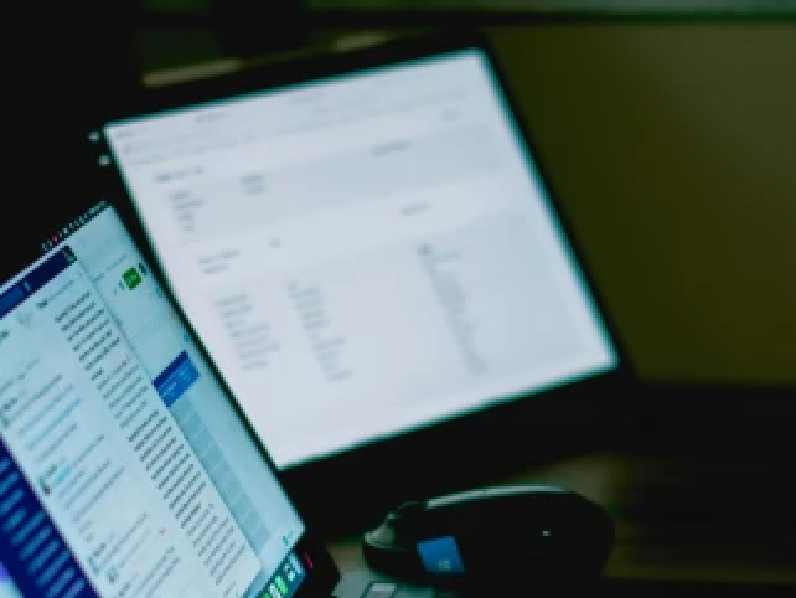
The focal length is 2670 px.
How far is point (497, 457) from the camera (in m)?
1.429
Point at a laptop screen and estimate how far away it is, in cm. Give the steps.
Pixel: (365, 251)
Opposite edges: (102, 137), (618, 356)
Size in the image = sqrt((618 - 102)**2 + (356 - 137)**2) = 561 px
True size ~ 29.7 cm
Depth = focal length * true size / size in the image = 2670 * 29.7 / 561 = 141.4 cm
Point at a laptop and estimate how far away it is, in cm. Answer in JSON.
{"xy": [135, 475], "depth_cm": 110.9}
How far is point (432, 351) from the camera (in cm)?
142.6
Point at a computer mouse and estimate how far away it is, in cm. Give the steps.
Pixel: (492, 537)
Opposite edges: (365, 544), (613, 529)
Size in the image = sqrt((613 - 365)**2 + (544 - 529)**2) = 248 px
True size ~ 11.8 cm
Depth = focal length * true size / size in the image = 2670 * 11.8 / 248 = 127.0 cm
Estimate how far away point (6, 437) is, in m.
1.033
